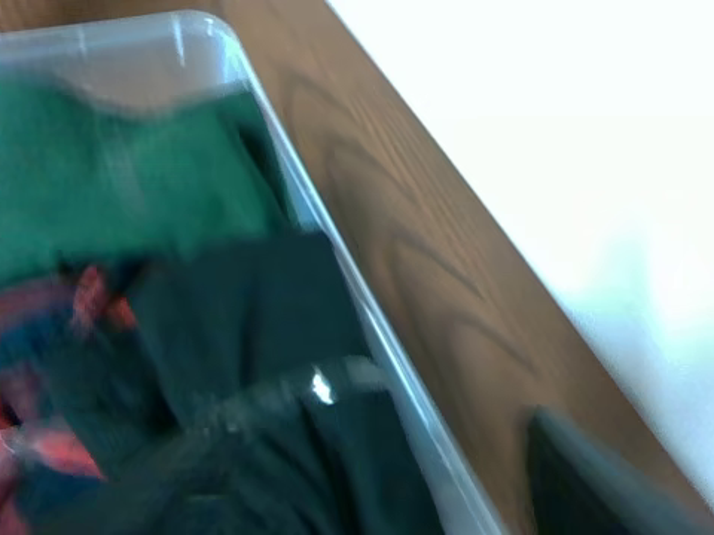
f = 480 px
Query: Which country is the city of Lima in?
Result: Peru
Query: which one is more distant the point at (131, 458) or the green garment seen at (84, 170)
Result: That's the green garment seen at (84, 170).
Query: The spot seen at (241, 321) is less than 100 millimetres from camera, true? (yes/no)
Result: No.
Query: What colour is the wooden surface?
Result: The wooden surface is brown.
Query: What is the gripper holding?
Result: The gripper does not appear to be holding anything in view.
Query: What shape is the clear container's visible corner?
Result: The container's visible corner is rounded.
